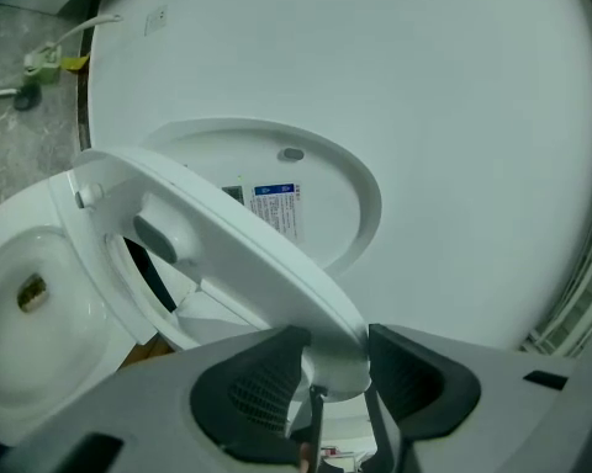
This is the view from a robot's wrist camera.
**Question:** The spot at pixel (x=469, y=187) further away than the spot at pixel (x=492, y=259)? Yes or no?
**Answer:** No.

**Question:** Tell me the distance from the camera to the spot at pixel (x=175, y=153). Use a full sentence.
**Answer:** The camera sees the spot at pixel (x=175, y=153) at a depth of 317 mm.

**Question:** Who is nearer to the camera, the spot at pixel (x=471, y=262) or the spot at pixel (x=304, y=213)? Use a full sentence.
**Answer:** Between the spot at pixel (x=471, y=262) and the spot at pixel (x=304, y=213), the lens is nearest to the spot at pixel (x=304, y=213).

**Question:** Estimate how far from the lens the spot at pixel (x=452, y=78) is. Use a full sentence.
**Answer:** The depth at the spot at pixel (x=452, y=78) is 266 mm.

